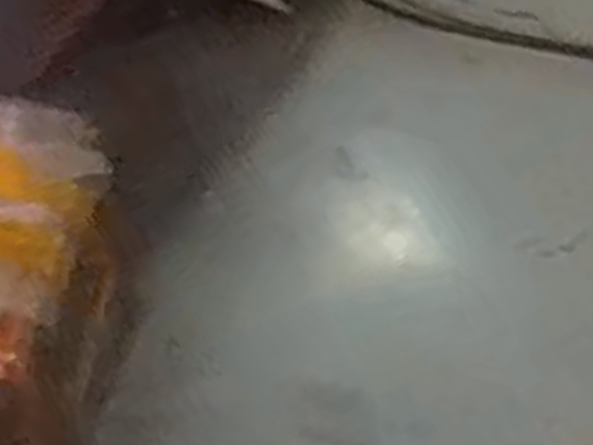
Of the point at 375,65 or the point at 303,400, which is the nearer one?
the point at 303,400

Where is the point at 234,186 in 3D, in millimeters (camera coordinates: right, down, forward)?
(-110, -64, 1977)

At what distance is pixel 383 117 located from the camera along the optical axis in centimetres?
200.4

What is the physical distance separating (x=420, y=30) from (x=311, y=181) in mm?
369

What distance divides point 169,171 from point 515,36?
0.702 m

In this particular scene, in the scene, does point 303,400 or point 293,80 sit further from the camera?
point 293,80

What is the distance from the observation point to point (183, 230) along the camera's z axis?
1906 millimetres

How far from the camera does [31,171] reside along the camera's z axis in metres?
1.331

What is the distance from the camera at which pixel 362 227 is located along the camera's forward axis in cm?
195.0

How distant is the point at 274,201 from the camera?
1.968 metres

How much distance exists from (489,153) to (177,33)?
0.595 meters

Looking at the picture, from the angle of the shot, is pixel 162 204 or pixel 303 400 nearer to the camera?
pixel 303 400

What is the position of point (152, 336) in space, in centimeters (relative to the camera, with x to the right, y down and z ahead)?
(-21.6, 17.0, 166.8)

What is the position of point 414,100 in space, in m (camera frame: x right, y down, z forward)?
(0.212, -0.220, 2.016)

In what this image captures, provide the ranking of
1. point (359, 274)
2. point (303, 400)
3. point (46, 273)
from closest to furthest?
point (46, 273) → point (303, 400) → point (359, 274)

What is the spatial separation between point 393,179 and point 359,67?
22.5cm

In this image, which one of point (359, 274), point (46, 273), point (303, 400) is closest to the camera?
point (46, 273)

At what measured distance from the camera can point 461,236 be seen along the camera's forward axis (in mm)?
1915

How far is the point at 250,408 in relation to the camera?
165.7 cm

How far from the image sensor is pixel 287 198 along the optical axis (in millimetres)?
1974

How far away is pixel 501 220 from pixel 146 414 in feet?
2.272

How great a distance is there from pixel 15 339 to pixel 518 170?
3.370ft

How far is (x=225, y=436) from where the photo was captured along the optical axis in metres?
1.637
